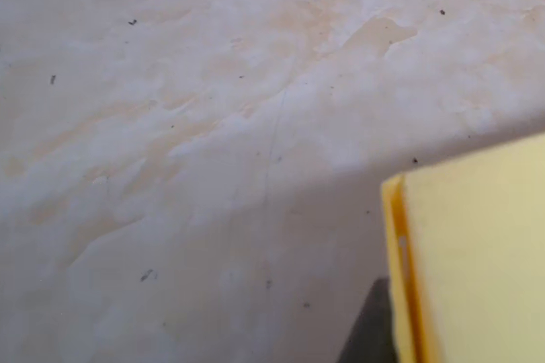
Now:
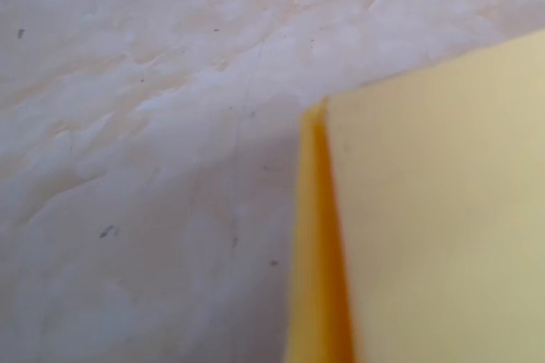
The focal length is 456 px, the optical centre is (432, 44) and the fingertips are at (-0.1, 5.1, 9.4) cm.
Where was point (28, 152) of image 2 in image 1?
[67, 196]
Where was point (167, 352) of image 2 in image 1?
out of view
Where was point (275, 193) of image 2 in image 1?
[304, 237]
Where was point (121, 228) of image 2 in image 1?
[160, 272]
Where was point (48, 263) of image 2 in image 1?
[92, 305]
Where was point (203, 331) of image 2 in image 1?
out of view
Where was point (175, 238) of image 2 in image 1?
[212, 281]
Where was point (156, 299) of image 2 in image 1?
[197, 340]
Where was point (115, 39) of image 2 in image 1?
[145, 85]
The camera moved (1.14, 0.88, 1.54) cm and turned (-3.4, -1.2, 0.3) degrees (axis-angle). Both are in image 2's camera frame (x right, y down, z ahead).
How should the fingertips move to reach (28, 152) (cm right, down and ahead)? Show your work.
In image 1: (67, 196)
Lens distortion: small
With the camera's turn undone = (67, 196) rotated by (3.4, 1.2, -0.3) degrees = (89, 166)
Disparity in x = 89 − 28 = 61 px
Pixels from centre = 89 − 432 = -343 px
Depth = (focal length × move right − pixels from centre × move ahead) / disparity = (456 × 1.14 − (-343) × 1.54) / 61 = (519.84 − (-528.22)) / 61 = 1048.06 / 61 = 17.2 cm
Right of the camera ≈ -15.3 cm
Down from the camera ≈ 3.8 cm
Offset = (right, down, depth) − fingertips = (-15.3, 3.8, 17.2) − (-0.1, 5.1, 9.4) = (-15.2, -1.3, 7.8) cm
If I closed now, would that point be between the fingertips? no
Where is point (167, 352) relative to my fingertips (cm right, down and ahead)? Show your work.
In image 1: out of view, so can't triangulate
Depth by eye ≈ 12.8 cm
Right of the camera ≈ -7.5 cm
Down from the camera ≈ 8.1 cm
Offset = (right, down, depth) − fingertips = (-7.5, 8.1, 12.8) − (-0.1, 5.1, 9.4) = (-7.4, 3.0, 3.4) cm
If I closed now, would that point be between the fingertips? no
